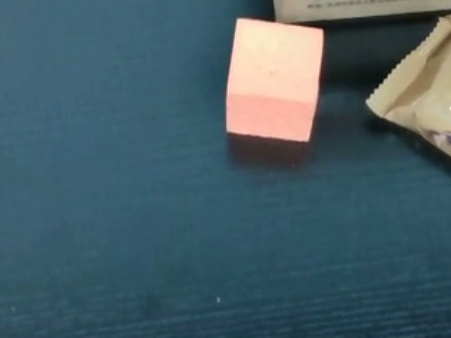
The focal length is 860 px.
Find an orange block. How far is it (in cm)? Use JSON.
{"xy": [274, 72], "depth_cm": 33.9}
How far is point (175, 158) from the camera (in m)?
0.358
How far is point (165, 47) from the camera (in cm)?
37.7
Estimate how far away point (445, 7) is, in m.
0.393
